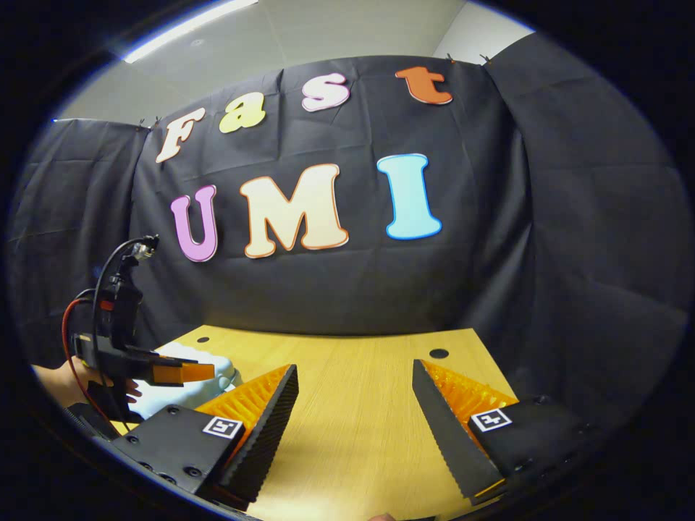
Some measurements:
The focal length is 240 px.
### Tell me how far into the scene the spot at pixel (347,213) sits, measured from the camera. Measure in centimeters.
~72.3 cm

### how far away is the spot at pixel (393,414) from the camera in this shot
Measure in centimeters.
~37.5 cm

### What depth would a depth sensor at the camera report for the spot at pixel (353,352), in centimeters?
~65.7 cm

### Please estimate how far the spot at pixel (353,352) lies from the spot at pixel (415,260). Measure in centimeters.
~37.4 cm

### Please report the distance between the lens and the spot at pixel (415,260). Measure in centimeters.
~70.3 cm

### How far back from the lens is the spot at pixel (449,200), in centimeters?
~67.5 cm

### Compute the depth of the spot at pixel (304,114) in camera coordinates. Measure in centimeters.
~71.2 cm

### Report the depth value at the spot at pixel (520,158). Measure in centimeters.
~61.7 cm

